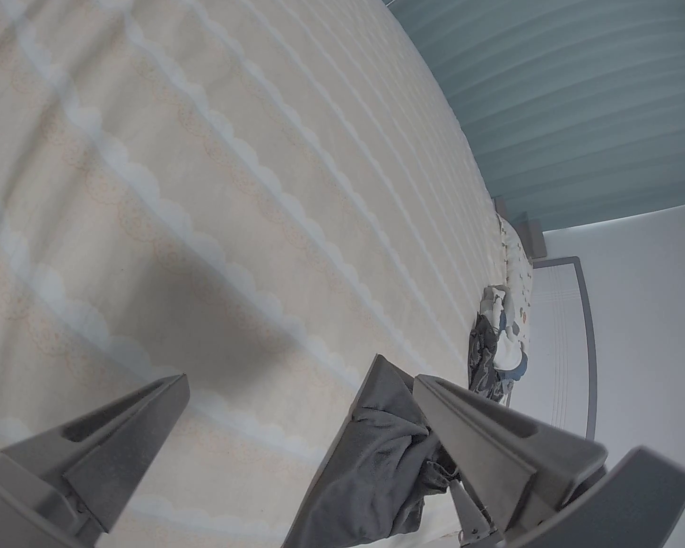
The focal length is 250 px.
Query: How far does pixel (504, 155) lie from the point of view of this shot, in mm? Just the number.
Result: 1277
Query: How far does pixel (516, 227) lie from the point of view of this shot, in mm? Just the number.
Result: 1592
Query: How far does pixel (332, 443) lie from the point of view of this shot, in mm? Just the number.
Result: 201
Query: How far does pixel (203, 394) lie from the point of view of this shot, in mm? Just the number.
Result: 125
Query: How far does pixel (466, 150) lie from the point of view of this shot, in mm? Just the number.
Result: 935
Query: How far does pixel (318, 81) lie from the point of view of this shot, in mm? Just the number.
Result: 239
